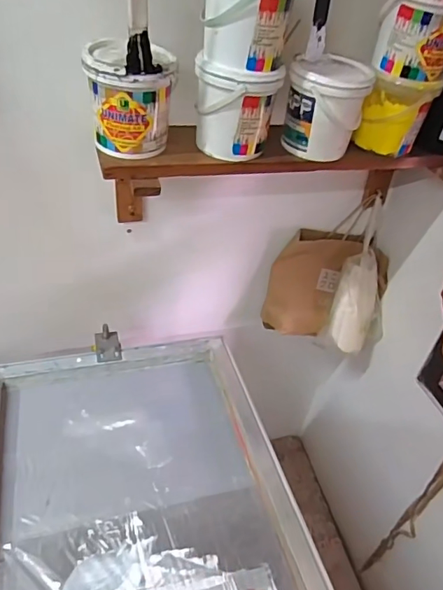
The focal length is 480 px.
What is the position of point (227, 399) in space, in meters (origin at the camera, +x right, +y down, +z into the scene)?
(0.010, 0.188, 0.872)

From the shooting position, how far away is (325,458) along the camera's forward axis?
1522 mm

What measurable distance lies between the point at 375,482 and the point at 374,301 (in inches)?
20.34

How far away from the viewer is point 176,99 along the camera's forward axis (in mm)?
715

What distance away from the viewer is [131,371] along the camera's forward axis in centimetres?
91.3

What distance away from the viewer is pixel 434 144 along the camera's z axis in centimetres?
80.4

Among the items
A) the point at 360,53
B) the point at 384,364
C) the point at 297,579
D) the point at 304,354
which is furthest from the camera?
the point at 304,354

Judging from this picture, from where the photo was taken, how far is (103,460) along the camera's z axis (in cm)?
77.5

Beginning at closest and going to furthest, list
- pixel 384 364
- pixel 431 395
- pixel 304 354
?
pixel 431 395
pixel 384 364
pixel 304 354

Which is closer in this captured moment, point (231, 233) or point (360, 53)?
point (360, 53)

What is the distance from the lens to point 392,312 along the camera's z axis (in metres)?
1.121

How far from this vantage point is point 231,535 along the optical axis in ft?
2.288

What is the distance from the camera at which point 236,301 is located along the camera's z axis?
120.6cm

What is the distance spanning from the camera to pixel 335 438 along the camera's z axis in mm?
1446

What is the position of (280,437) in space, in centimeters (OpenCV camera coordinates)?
(19.8, 47.5, 160.7)

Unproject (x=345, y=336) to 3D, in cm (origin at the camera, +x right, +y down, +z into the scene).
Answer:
(29.4, 10.0, 114.5)

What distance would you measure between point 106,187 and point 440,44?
59.1 cm

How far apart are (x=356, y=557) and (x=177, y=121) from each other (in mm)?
1335

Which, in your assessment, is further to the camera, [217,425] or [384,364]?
[384,364]

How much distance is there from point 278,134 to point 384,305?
1.825 feet

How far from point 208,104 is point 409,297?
25.20 inches

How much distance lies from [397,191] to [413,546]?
0.818m

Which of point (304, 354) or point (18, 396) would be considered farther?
point (304, 354)
